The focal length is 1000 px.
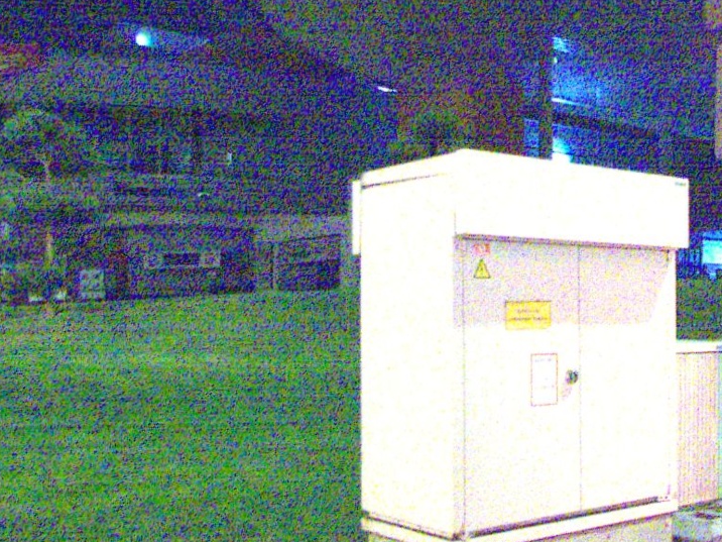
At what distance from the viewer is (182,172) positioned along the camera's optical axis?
62920 mm

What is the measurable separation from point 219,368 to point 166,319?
139 inches

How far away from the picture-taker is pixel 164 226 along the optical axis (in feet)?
230

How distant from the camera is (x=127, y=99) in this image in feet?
170

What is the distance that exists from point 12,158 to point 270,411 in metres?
7.49

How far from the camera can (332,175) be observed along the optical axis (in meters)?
54.6

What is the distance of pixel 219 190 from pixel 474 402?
161ft

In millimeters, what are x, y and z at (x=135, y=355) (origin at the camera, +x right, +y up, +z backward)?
(-1851, -699, -9098)

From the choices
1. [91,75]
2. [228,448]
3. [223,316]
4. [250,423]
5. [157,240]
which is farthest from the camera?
[157,240]

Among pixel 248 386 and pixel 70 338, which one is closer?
pixel 248 386

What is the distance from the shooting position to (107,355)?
8.93 m

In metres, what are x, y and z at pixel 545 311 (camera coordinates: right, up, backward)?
(0.76, -0.16, -4.10)

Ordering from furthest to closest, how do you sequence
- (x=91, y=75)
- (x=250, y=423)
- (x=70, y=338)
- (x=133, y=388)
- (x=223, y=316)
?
(x=91, y=75) → (x=223, y=316) → (x=70, y=338) → (x=133, y=388) → (x=250, y=423)

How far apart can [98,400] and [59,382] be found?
437mm

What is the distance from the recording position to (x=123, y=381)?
780 centimetres

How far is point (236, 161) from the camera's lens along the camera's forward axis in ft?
210

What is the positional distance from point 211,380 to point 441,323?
4.53 meters

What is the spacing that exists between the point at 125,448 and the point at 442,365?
2.93 m

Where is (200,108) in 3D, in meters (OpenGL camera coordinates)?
(-7.61, 7.69, -52.33)

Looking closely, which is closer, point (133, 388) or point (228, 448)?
point (228, 448)

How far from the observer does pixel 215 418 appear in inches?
281

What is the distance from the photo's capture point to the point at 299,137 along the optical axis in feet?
177

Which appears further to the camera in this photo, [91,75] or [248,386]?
[91,75]
